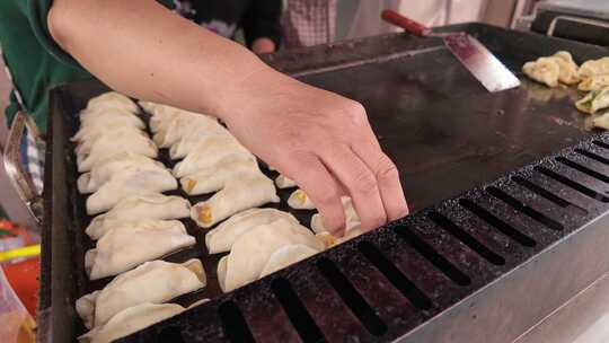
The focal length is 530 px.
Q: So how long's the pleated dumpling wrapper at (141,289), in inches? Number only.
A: 3.6
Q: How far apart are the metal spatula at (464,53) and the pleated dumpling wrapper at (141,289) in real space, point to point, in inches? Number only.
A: 20.3
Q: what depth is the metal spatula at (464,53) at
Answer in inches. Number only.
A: 27.1
